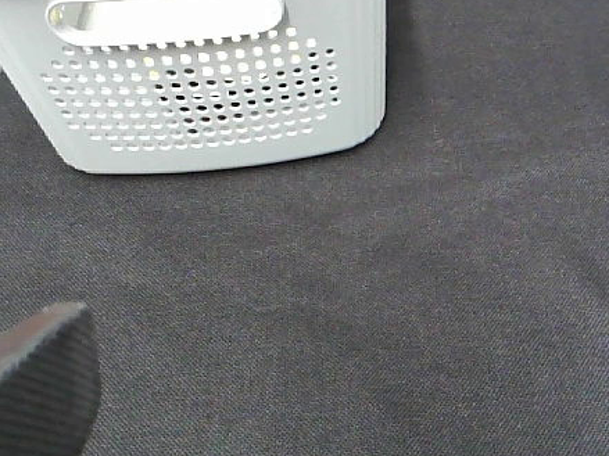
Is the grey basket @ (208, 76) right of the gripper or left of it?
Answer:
Left.
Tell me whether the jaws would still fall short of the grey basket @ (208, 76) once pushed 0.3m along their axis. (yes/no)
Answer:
No.
